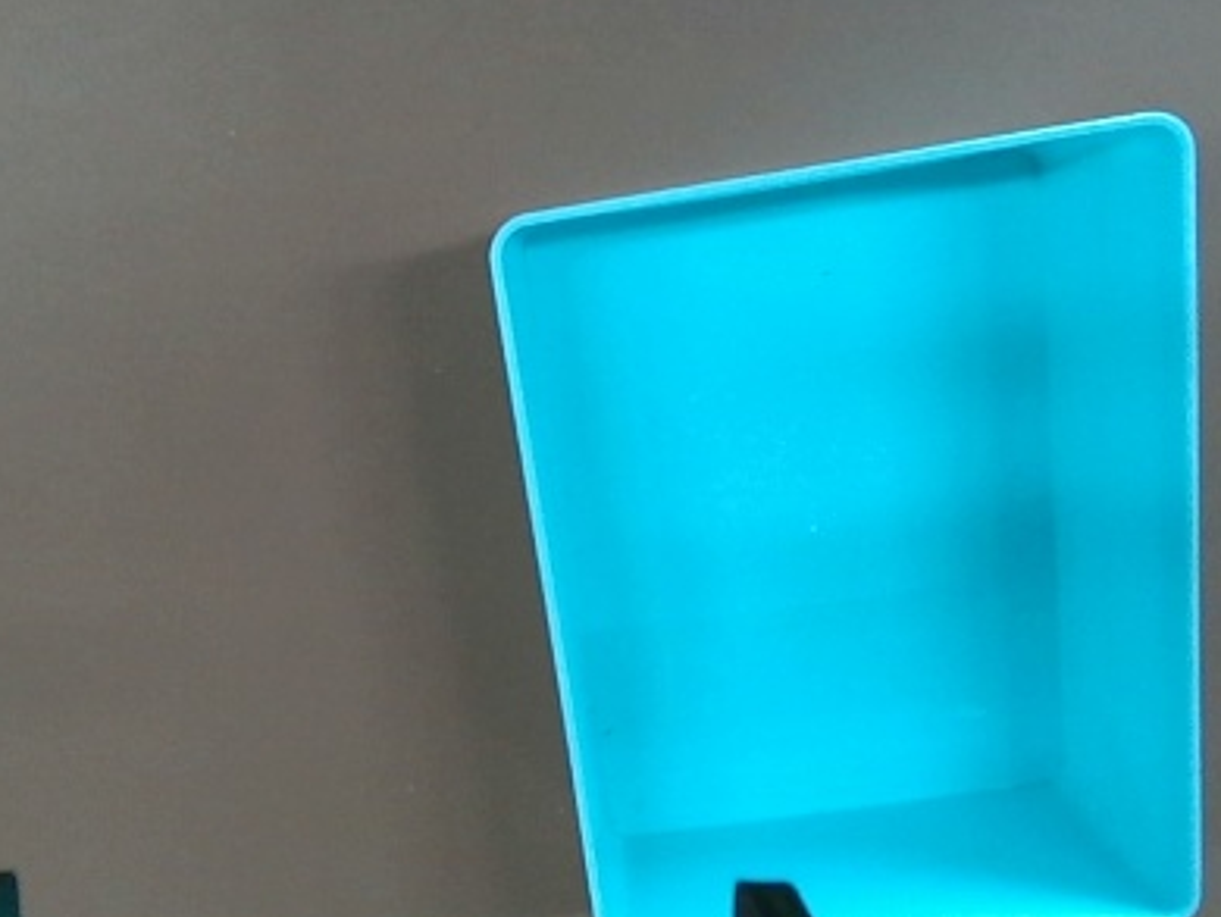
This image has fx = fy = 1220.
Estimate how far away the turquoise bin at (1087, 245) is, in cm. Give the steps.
Actual span ≈ 26.4 cm
Edges: (549, 615), (1196, 516)
Span in pixels = √((1196 - 549)² + (615 - 516)²) = 655 px
Depth = focal length × actual span / span in pixels = 1220 × 26.4 / 655 = 49.2 cm
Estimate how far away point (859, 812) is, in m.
0.582
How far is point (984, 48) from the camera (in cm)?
49.6
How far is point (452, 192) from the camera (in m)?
0.517
